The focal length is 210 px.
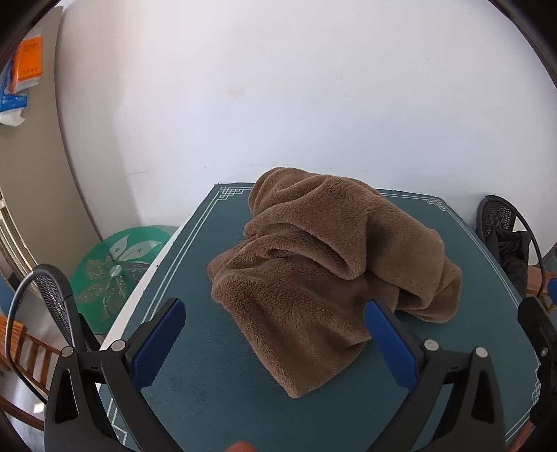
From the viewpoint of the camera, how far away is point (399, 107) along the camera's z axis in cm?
45.3

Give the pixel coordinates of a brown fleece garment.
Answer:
(324, 264)

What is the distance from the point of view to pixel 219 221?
47.2 cm

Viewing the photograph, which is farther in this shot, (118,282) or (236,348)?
(118,282)

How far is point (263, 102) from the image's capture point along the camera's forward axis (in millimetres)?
503

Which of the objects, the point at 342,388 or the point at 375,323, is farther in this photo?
the point at 342,388

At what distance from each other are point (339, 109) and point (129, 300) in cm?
64.9

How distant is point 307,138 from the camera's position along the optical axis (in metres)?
0.556

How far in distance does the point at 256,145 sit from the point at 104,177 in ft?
2.186

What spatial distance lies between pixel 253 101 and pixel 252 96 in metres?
0.015

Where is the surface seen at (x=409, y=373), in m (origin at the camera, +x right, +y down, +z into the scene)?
(0.049, 0.051, 0.055)

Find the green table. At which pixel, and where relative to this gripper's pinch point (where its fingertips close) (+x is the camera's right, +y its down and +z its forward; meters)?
[195, 348], offset (-0.102, 0.109, 0.100)

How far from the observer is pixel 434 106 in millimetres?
416

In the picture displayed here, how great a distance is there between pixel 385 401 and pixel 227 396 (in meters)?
0.177

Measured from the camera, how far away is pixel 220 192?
59.7 cm

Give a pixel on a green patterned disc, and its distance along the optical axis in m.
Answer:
[115, 268], 0.560 m

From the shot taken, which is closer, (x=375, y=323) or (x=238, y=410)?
(x=375, y=323)

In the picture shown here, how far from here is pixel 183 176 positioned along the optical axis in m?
0.650

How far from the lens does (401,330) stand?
0.074m

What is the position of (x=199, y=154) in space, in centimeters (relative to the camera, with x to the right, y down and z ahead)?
(-23.9, -25.2, 60.5)
